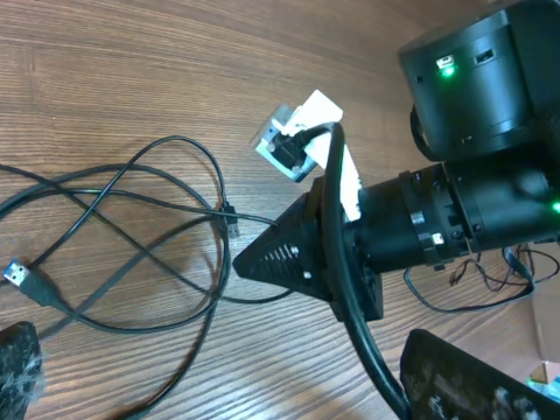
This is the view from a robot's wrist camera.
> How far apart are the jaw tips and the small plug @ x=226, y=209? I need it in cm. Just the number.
26.2
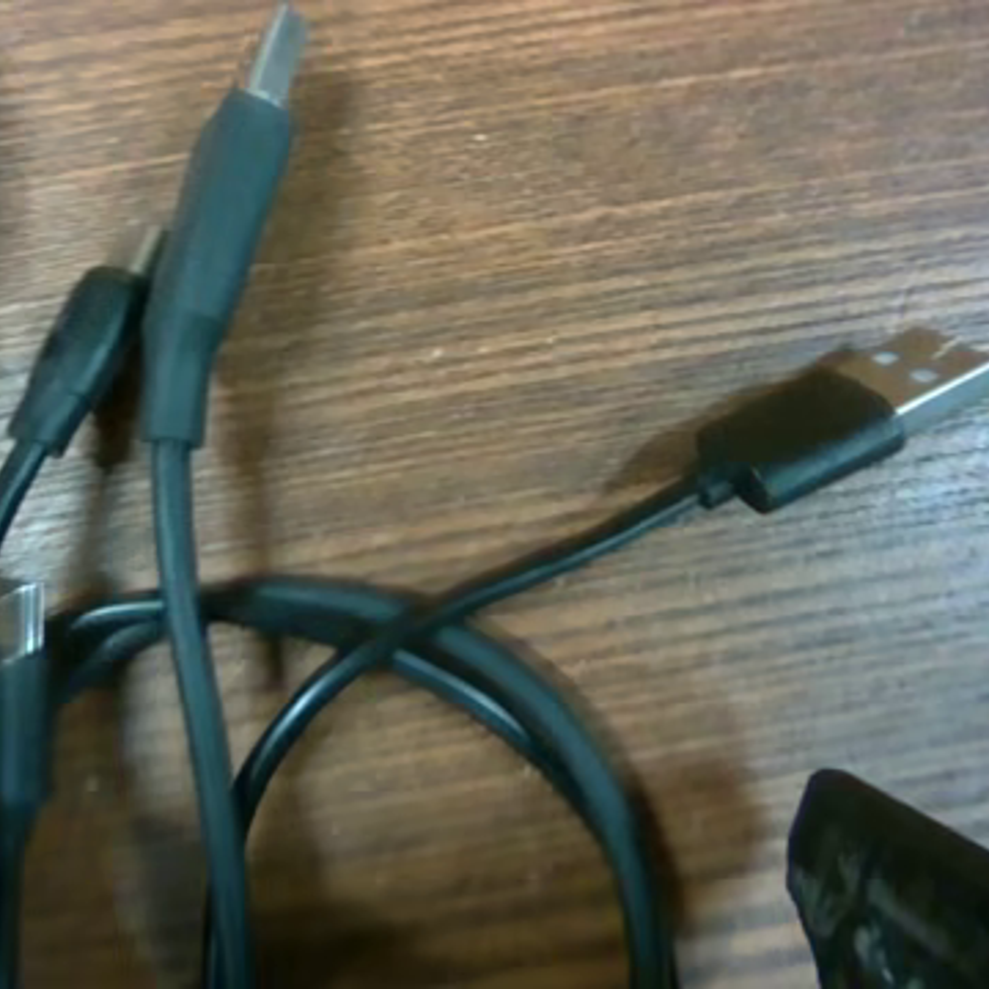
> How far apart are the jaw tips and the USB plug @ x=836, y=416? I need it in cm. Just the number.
6.9
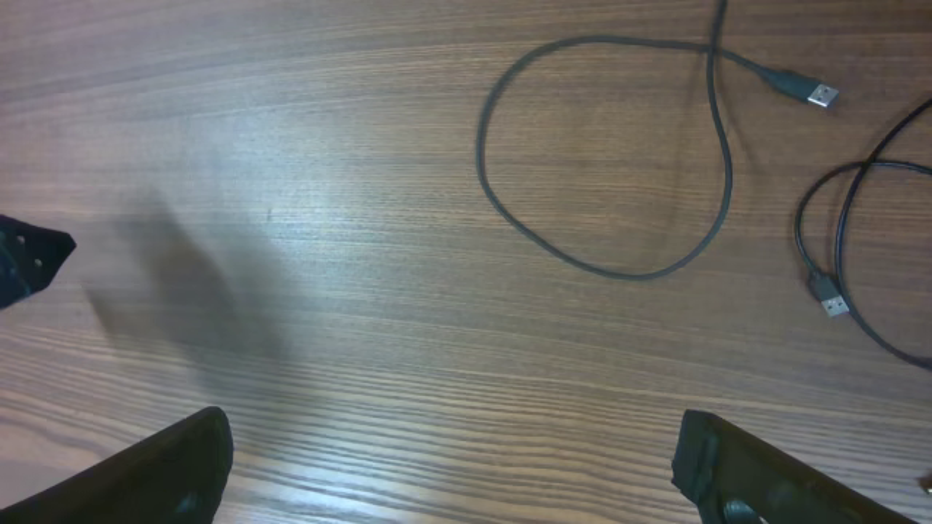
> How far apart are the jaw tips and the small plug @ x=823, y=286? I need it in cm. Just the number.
34.4
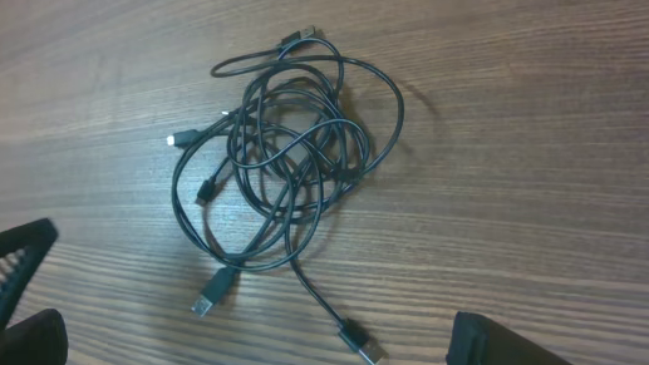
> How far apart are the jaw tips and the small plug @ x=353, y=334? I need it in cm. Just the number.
18.3
